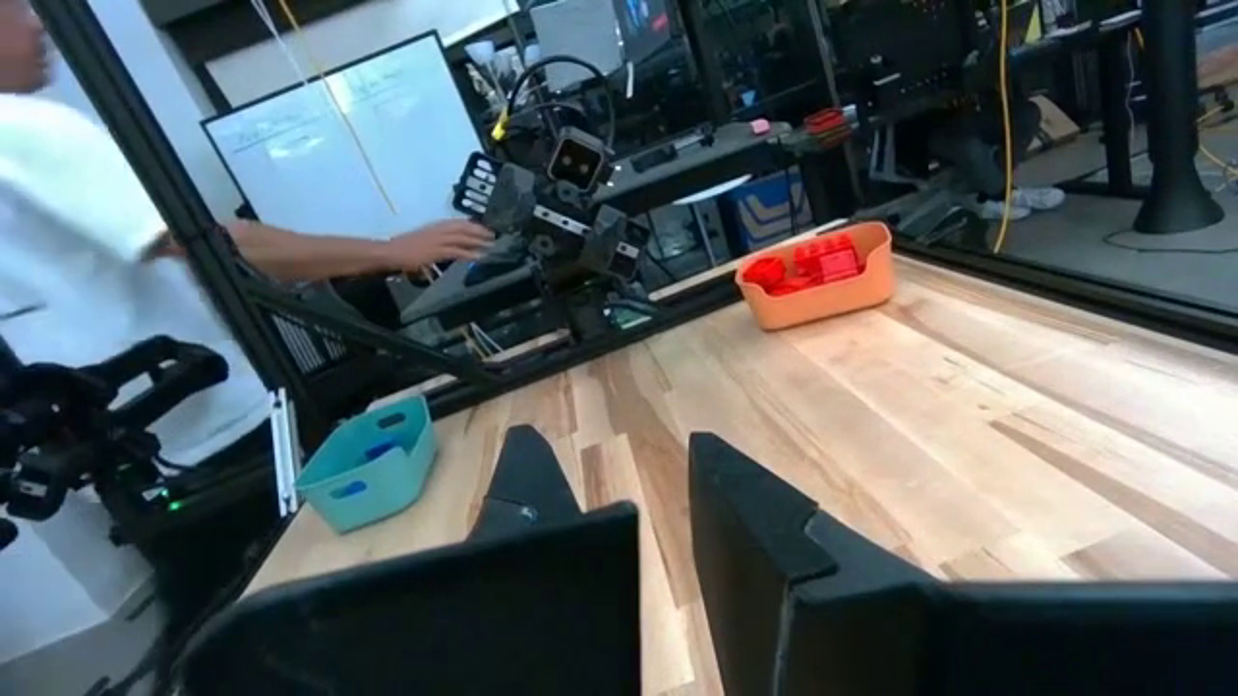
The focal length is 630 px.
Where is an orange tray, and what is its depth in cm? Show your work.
Pixel: (857, 292)
Endpoints: (743, 295), (889, 258)
Apparent span = sqrt((889 - 743)^2 + (295 - 258)^2) = 151 px
Physical span: about 14.2 cm
Distance from the camera = focal length * physical span / apparent span = 630 * 14.2 / 151 = 59.2 cm
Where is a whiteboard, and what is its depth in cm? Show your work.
Pixel: (285, 144)
Endpoints: (250, 200), (466, 115)
Apparent span = sqrt((466 - 250)^2 + (200 - 115)^2) = 232 px
Physical span: about 115.5 cm
Distance from the camera = focal length * physical span / apparent span = 630 * 115.5 / 232 = 313.6 cm
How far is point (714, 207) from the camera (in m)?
3.369
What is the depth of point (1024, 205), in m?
3.023
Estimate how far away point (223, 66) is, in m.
3.075
